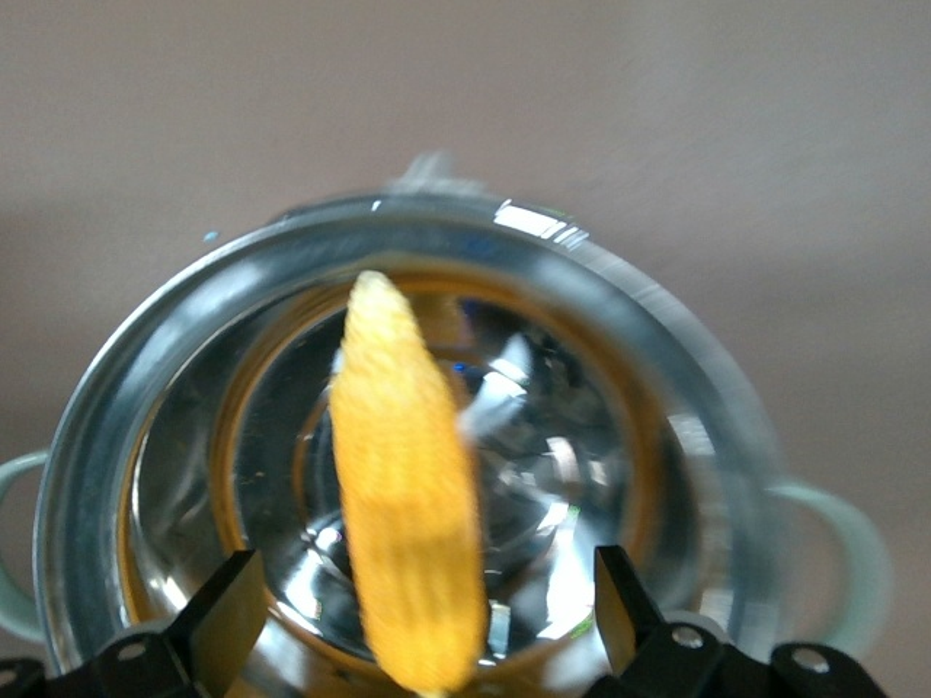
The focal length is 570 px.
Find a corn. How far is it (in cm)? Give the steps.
Pixel: (409, 490)
Opposite edges: (341, 492), (472, 474)
Apparent size = √((472 − 341)² + (492 − 474)²) = 132 px
True size ≈ 4.5 cm
Distance = focal length × true size / apparent size = 570 × 4.5 / 132 = 19.4 cm
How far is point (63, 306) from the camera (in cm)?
31.1
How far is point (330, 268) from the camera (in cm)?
18.4
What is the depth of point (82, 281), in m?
0.31
